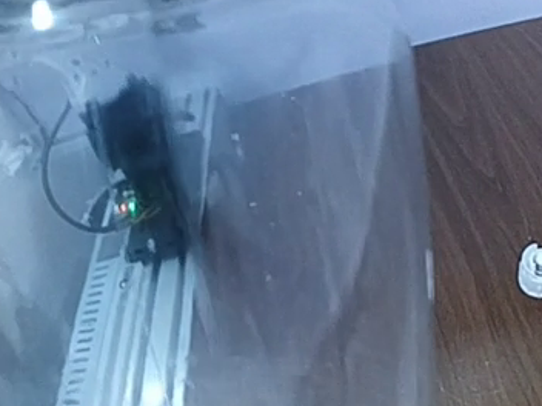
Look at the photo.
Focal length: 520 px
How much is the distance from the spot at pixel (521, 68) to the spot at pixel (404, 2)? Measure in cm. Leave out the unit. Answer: 18.3
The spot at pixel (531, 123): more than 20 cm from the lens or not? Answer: Yes
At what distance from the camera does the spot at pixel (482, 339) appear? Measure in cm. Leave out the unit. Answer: 33.2
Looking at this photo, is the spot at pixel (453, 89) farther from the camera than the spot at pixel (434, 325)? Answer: Yes
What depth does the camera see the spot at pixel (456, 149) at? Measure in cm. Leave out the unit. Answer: 46.6
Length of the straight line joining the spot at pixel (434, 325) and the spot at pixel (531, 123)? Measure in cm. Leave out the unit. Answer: 23.3
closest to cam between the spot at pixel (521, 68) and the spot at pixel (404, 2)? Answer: spot at pixel (521, 68)
